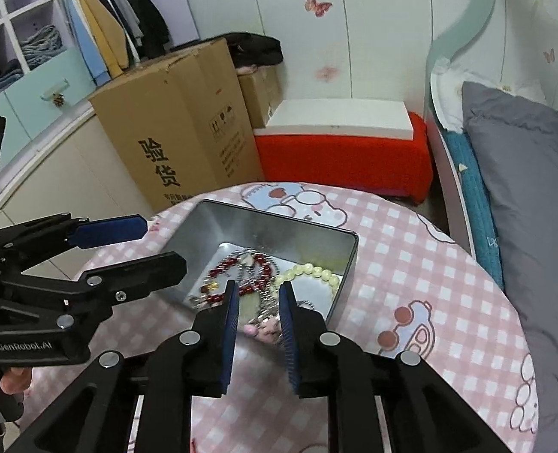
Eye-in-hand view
Which of these is closer to the viewer: the smaller box @ (258,94) or pixel (361,331)?
Options: the smaller box @ (258,94) | pixel (361,331)
Answer: pixel (361,331)
Verify: pixel (324,121) has smaller depth from the camera than pixel (370,346).
Options: No | Yes
Answer: No
Determine whether pixel (403,232) is located at a distance greater than 14 cm from the camera.
Options: No | Yes
Answer: Yes
Range to pixel (212,118)?
Options: 76.0 cm | 47.2 cm
Answer: 76.0 cm
Is pixel (448,36) farther from the camera than pixel (384,382), or is it the other way around?
Options: pixel (448,36) | pixel (384,382)
Answer: pixel (448,36)
